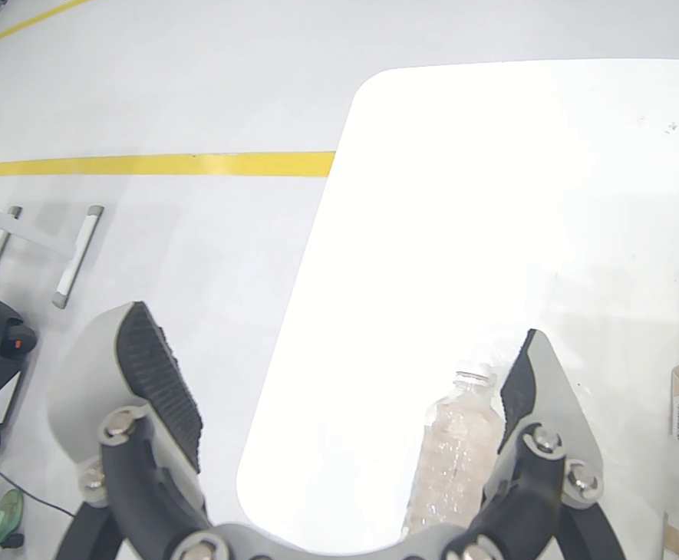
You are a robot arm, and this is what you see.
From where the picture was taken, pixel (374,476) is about 0.35 metres away.
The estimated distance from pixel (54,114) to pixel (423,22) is 2.08 metres.
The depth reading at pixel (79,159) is 1.86 metres.
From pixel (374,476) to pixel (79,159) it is 2.17 metres.
